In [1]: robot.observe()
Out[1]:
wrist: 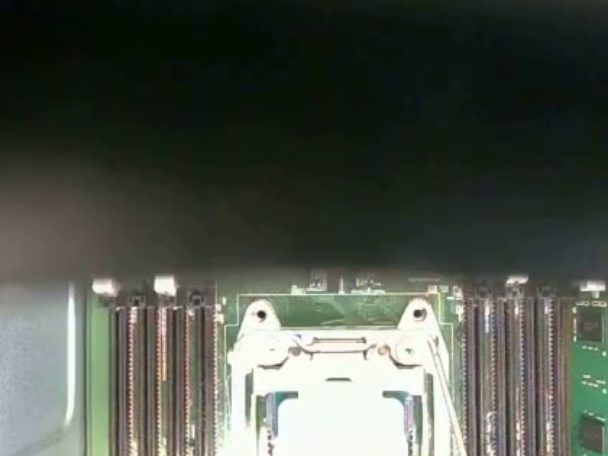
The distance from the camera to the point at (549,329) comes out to 0.194 m.
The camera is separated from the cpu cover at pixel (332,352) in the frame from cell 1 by 0.193 m.
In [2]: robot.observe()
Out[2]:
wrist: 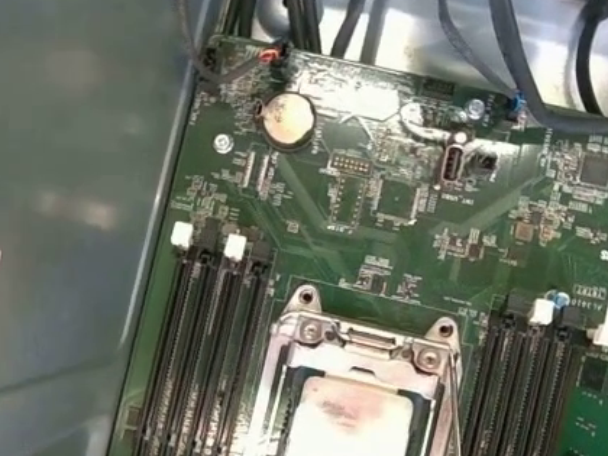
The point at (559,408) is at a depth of 0.211 m.
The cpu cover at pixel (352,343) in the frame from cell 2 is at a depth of 0.217 m.
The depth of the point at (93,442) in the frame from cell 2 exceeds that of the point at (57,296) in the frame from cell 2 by 0.057 m.
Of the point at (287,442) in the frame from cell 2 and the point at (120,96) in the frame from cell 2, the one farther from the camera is the point at (287,442) in the frame from cell 2.
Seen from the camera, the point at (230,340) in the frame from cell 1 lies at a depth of 0.200 m.
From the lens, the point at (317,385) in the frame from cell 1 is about 0.191 m away.
